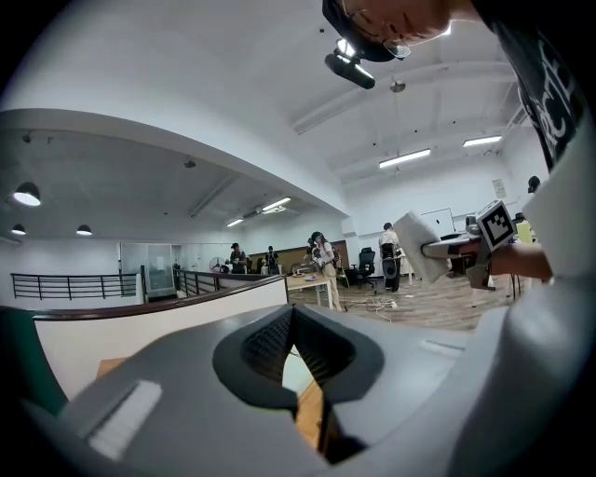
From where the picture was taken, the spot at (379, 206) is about 155.8 in away.
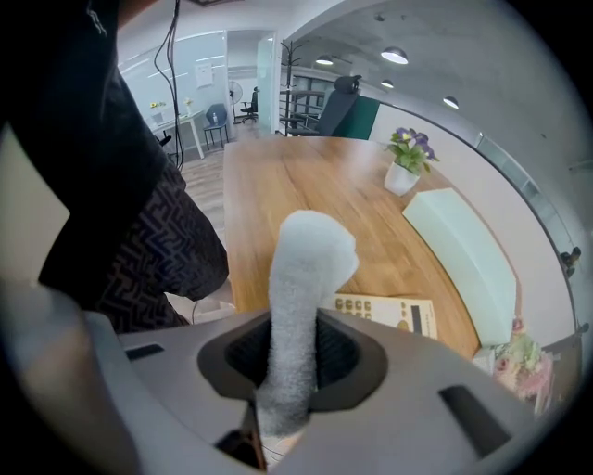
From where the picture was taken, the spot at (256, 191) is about 9.7 in away.
